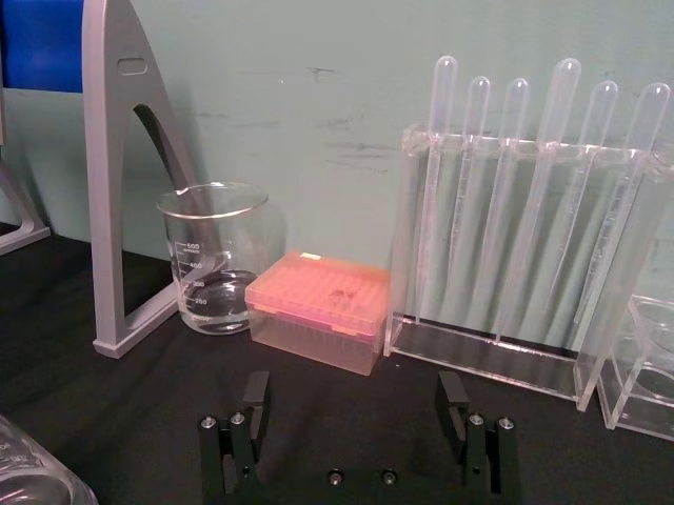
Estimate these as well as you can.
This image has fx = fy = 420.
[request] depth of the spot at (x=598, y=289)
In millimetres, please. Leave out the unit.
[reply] 332
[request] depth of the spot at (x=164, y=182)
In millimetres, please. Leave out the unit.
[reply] 460
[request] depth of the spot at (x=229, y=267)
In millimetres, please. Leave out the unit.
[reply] 348
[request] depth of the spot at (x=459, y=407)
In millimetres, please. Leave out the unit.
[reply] 147
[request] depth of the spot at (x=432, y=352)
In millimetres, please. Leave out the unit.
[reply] 356
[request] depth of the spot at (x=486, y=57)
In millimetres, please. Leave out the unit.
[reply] 293
